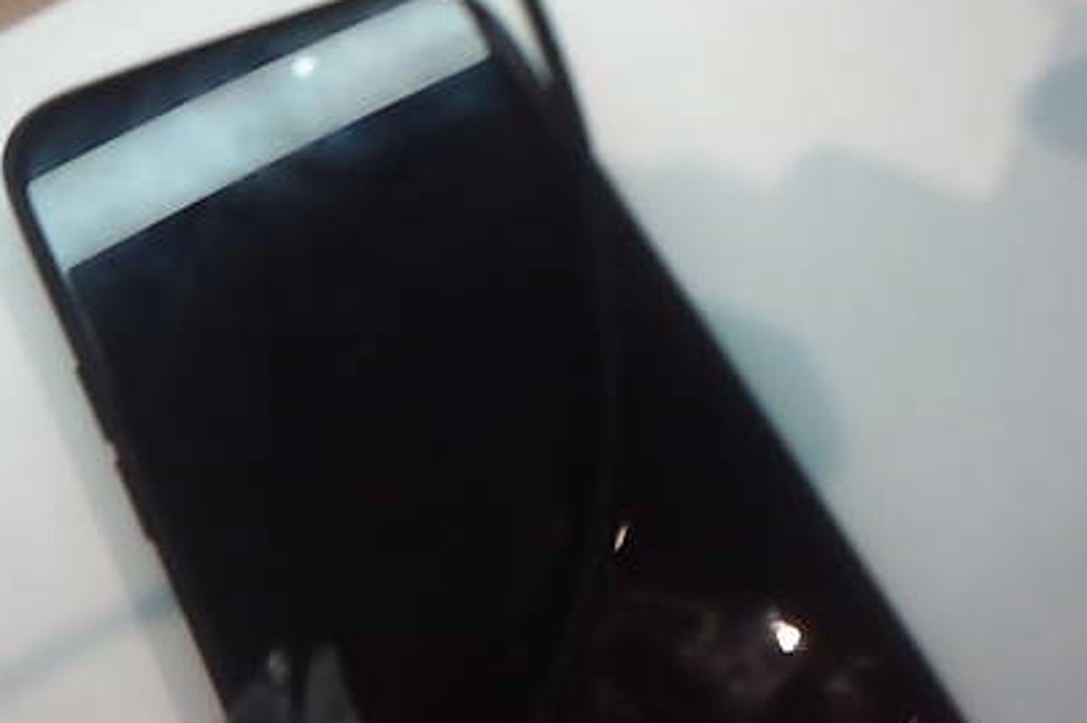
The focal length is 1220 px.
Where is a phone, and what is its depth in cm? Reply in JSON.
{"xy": [306, 230], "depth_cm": 17.6}
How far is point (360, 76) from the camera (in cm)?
19.0
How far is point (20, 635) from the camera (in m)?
0.16
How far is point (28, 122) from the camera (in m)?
0.18
